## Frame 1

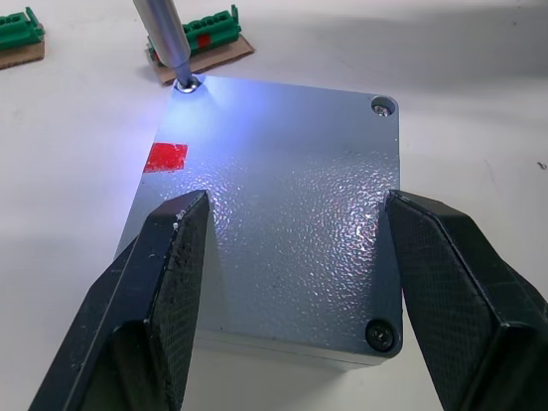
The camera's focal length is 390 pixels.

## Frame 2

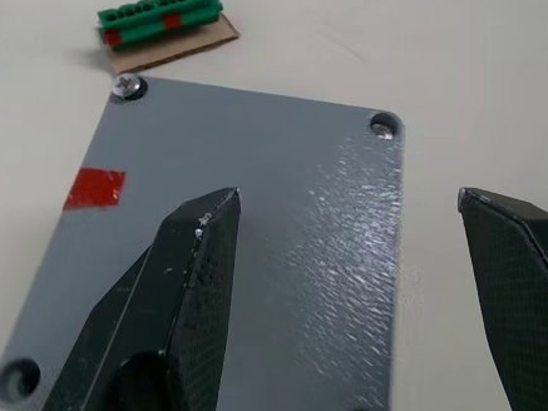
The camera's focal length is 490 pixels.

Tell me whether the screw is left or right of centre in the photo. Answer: Left.
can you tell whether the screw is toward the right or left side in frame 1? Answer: Right.
